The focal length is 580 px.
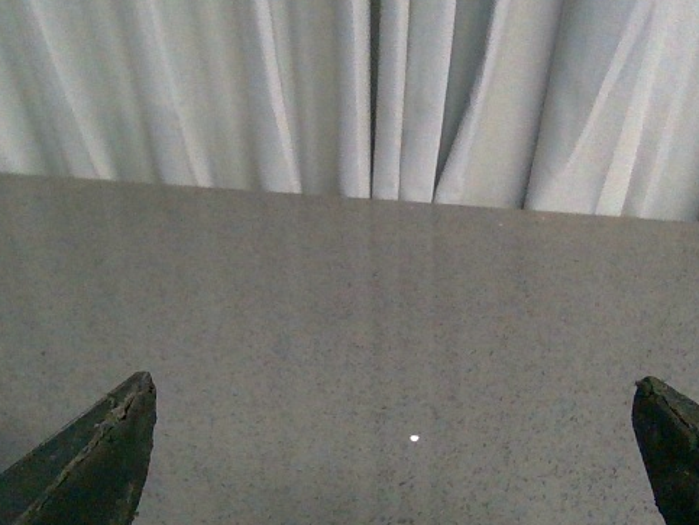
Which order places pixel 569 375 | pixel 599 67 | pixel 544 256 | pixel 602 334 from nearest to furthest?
pixel 569 375 < pixel 602 334 < pixel 599 67 < pixel 544 256

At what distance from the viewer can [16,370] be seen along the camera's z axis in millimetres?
450

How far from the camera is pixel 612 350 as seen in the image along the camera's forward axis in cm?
44.5

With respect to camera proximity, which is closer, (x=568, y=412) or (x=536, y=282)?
(x=568, y=412)

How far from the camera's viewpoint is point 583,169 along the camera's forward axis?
0.585 metres

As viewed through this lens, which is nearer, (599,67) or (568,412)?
(568,412)

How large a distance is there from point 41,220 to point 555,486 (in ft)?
1.989

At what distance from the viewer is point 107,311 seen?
0.511 meters

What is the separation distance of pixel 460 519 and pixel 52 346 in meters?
0.350

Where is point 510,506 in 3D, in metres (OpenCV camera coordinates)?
(0.094, 0.143, 0.336)

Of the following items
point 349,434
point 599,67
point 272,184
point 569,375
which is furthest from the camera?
point 272,184

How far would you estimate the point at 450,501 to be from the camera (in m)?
0.341

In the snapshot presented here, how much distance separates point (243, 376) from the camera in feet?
1.432

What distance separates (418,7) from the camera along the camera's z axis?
53.1 centimetres

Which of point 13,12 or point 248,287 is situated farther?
point 13,12

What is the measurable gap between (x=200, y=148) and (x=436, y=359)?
0.429m

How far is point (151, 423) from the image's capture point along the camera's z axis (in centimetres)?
9.7

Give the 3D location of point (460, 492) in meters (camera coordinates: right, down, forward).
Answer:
(0.067, 0.139, 0.346)

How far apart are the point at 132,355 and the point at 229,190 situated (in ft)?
1.013

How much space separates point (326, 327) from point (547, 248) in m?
0.243

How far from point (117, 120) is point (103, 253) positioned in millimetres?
215

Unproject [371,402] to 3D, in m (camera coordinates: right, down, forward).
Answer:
(0.015, 0.100, 0.411)

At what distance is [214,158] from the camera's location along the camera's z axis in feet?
2.378
